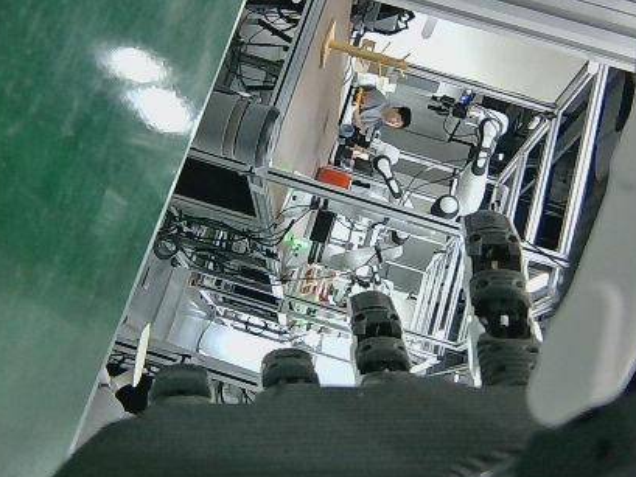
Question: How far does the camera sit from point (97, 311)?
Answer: 24.5 cm

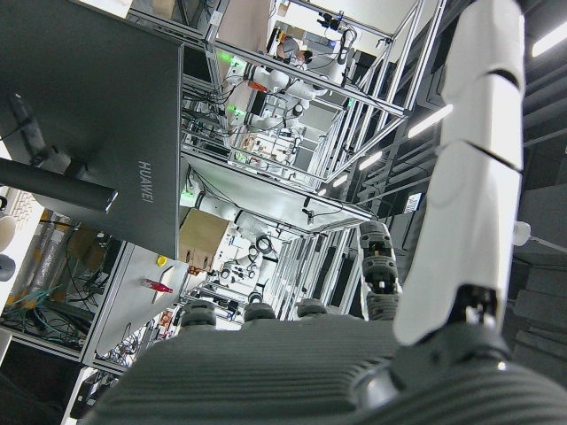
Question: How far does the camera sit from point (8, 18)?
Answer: 49.5 cm

